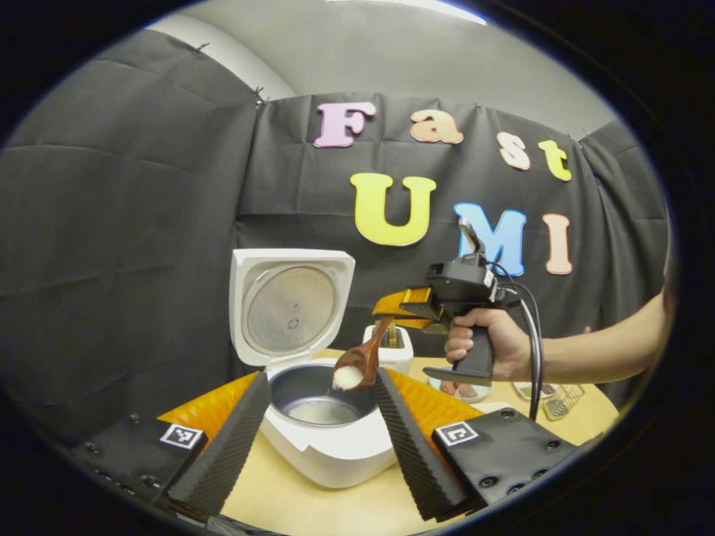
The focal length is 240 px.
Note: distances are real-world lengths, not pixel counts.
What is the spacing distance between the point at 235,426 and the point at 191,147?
1.022 m

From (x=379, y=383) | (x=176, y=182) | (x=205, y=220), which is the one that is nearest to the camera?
(x=379, y=383)

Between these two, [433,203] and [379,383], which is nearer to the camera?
[379,383]

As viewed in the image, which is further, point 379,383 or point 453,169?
point 453,169

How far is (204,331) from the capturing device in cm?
78.0

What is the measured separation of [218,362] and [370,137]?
1.370 meters

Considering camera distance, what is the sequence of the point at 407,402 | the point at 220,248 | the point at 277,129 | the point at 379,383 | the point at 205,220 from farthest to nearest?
1. the point at 277,129
2. the point at 220,248
3. the point at 205,220
4. the point at 379,383
5. the point at 407,402

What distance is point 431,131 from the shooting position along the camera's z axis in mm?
919

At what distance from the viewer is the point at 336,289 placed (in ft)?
1.650

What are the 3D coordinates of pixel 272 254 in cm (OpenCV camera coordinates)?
(-13.5, -2.4, 35.9)

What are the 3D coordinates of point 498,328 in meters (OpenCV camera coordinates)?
(0.163, 0.075, 0.228)

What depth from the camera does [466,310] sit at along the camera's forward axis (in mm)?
271

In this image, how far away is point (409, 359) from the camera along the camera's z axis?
562 millimetres

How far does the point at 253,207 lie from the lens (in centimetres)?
97.2

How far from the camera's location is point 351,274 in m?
0.516

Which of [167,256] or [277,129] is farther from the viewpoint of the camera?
[277,129]

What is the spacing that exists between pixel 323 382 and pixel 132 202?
83.1 centimetres

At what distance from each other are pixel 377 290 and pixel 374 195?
0.446 metres

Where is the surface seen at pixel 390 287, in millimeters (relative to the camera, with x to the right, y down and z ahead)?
(135, 90, 952)

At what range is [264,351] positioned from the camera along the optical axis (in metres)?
0.428

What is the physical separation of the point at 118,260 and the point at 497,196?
1460mm

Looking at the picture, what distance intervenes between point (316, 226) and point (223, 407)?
3.050ft

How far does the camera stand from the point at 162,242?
59.9 cm
